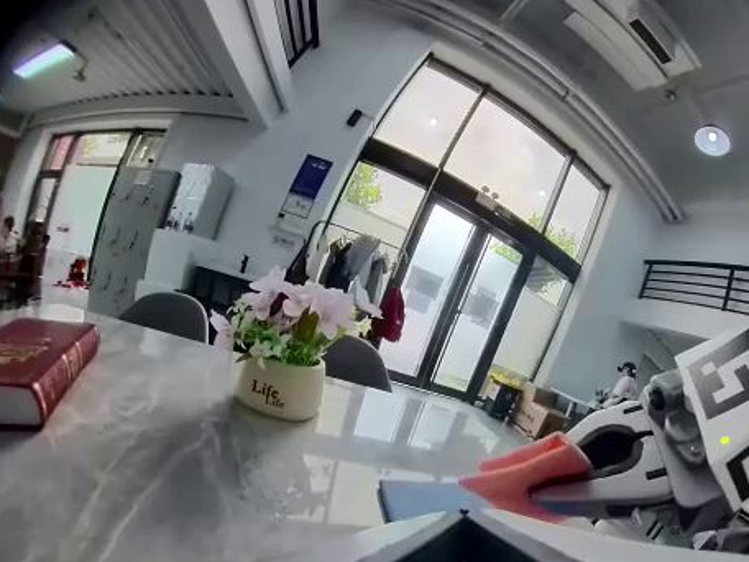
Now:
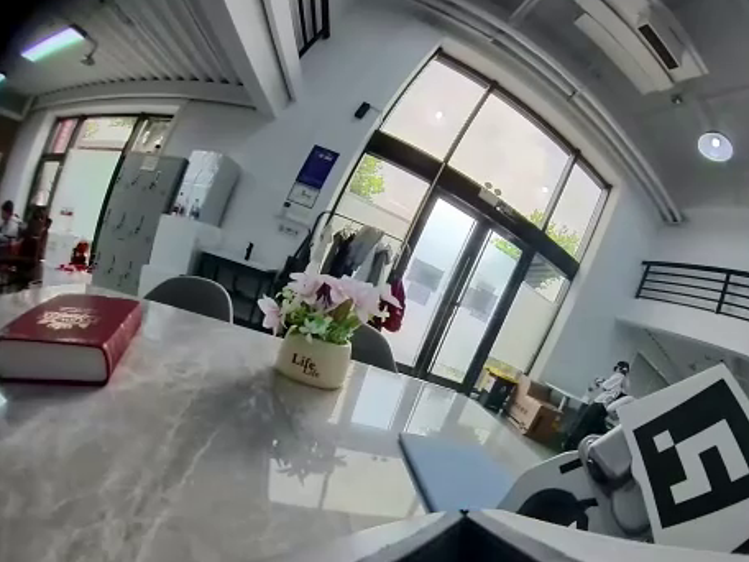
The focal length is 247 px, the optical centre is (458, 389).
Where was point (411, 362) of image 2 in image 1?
[413, 372]
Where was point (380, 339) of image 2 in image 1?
[372, 352]
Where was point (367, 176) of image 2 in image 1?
[364, 186]
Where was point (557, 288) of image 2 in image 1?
[559, 291]
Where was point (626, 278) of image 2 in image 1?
[629, 278]
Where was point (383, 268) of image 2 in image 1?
[381, 277]
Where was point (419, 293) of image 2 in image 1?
[419, 301]
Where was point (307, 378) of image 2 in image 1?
[271, 409]
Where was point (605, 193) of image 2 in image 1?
[603, 193]
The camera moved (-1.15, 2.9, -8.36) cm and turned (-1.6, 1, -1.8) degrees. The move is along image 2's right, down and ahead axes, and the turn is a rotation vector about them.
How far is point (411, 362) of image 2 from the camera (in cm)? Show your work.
Same point in image 1: (413, 372)
Lens distortion: small
Without the rotation = (413, 372) rotated by (1.6, -1, 1.8) degrees = (409, 364)
Parallax in x = 409 - 411 = -2 px, too small to triangulate
Depth ≈ 341.7 cm
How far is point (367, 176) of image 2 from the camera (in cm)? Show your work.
Same point in image 1: (364, 186)
Lens distortion: too large to triangulate
Depth ≈ 237.7 cm
